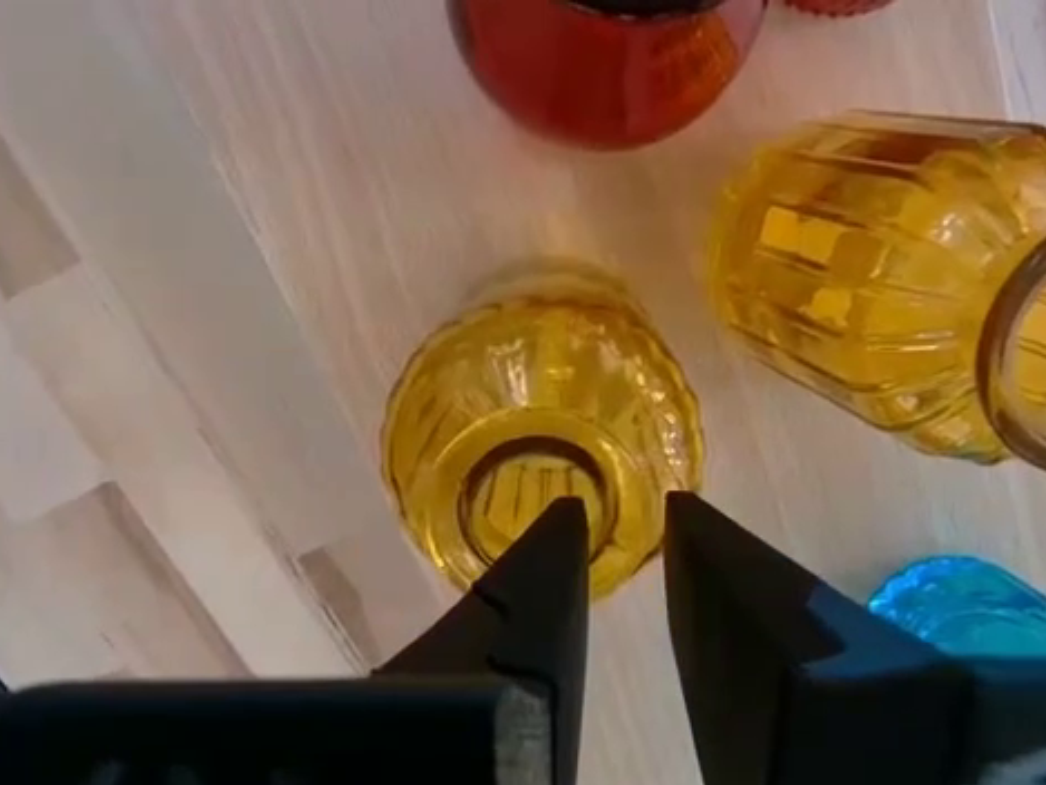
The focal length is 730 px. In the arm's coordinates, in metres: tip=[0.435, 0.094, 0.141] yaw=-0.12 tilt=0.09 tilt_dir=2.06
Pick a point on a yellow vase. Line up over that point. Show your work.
Yellow vase: pixel (538, 435)
Going straight down, the gripper lands at: (623, 492)
Error right in the picture ≈ -0.014 m
Error up in the picture ≈ 0.009 m
Picture right, in the arm's axes = (cos(yaw), sin(yaw)) = (cos(-0.12), sin(-0.12)) = (0.993, -0.120)
Picture up, in the arm's axes = (-sin(yaw), cos(yaw)) = (0.120, 0.993)
Move = error right × picture right + error up × picture up = -0.014 × (0.993, -0.120) + 0.009 × (0.120, 0.993) = (-0.013, 0.011) m
New position = tip + move = (0.435, 0.094) + (-0.013, 0.011) = (0.422, 0.105) m
Distance to move = √((-0.013)² + 0.011²) = 0.017 m
Lined up already (within 0.02 m)? 0.017 < 0.02, so yes
